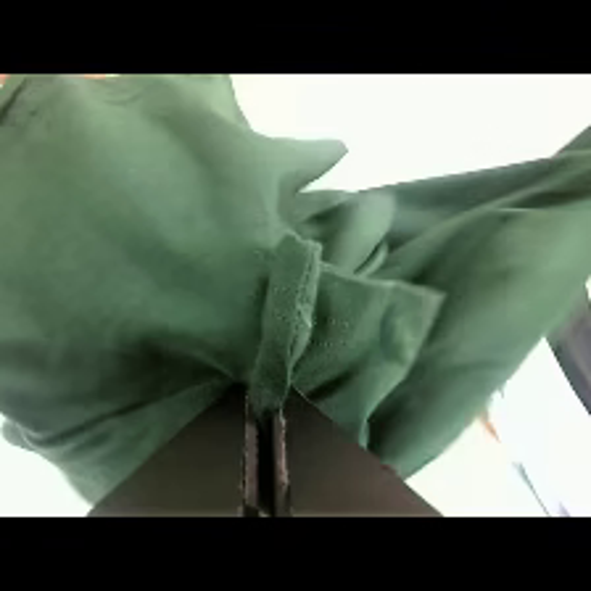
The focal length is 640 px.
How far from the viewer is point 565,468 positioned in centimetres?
84.0

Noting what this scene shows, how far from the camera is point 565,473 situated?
837mm

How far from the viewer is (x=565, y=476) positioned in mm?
836

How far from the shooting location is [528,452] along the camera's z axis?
82.6 cm

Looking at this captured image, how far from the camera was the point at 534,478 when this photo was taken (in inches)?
32.14
